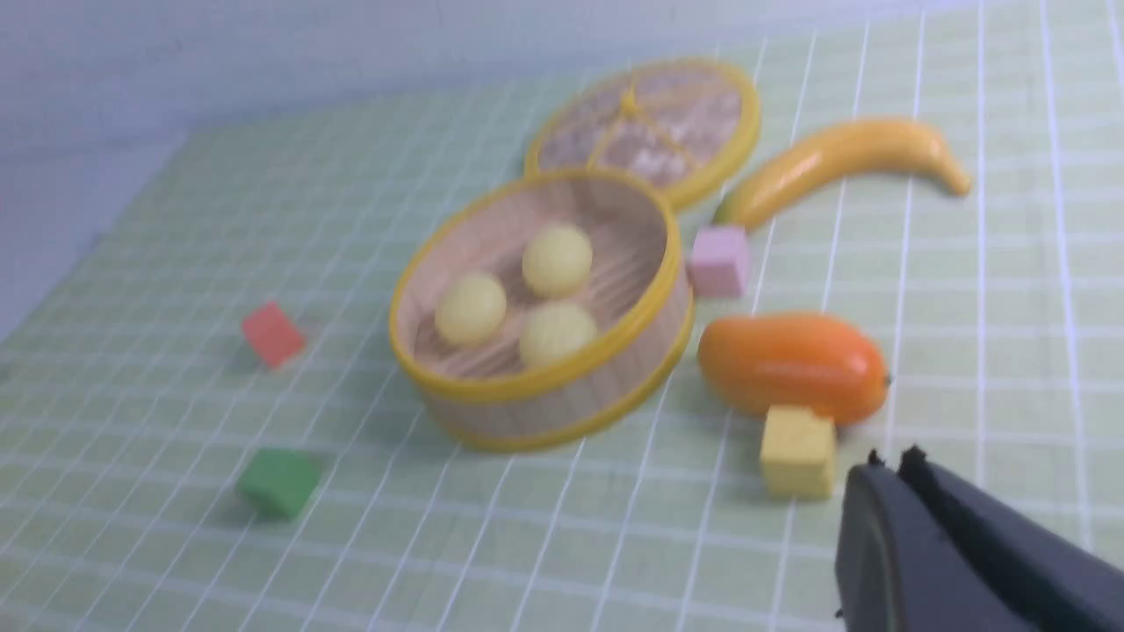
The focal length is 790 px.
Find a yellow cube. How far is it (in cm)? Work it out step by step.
Position in the image: (796, 451)
Opposite edges: (794, 498), (804, 408)
Span in pixels = √((804 − 794)² + (498 − 408)²) = 91 px
True span ≈ 5.0 cm
Distance from the camera = focal length × true span ÷ span in pixels = 790 × 5.0 ÷ 91 = 43.4 cm
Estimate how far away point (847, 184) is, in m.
0.579
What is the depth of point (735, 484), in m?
0.455
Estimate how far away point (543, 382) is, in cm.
47.2
